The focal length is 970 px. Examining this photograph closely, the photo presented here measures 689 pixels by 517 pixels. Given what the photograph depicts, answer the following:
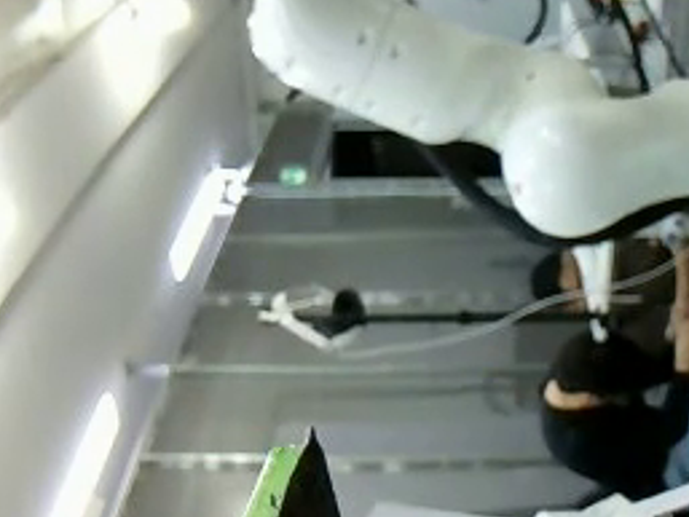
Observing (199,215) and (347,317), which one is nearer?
(347,317)

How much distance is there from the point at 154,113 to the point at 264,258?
3.276 feet

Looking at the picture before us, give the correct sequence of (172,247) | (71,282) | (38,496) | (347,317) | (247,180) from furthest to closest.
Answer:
1. (247,180)
2. (172,247)
3. (71,282)
4. (38,496)
5. (347,317)

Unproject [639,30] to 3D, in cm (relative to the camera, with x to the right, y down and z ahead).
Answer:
(63.2, -49.6, 202.6)

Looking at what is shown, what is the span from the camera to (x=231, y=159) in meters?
5.673

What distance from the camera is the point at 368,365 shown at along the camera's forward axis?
14.413 feet

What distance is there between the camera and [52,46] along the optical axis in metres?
3.229

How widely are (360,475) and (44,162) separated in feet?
5.588

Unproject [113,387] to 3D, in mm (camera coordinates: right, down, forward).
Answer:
(-921, 507, 3814)

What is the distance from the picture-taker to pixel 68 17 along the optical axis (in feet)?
11.026

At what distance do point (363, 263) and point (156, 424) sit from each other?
150.0cm

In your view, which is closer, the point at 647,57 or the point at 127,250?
the point at 647,57

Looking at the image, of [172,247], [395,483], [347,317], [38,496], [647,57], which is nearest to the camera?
[647,57]

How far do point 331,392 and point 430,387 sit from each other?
1.433 ft

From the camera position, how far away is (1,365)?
2.939 metres

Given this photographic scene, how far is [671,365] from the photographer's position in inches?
110.16

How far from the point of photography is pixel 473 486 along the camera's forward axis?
12.499 feet

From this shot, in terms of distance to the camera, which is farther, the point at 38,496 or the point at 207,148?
the point at 207,148

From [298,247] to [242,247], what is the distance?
29.3cm

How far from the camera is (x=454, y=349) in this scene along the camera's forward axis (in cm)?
451.4

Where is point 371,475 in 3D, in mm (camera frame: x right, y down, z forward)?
(89, 859, 3848)

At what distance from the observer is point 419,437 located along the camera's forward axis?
13.249 ft

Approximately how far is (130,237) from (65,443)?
104.9 centimetres
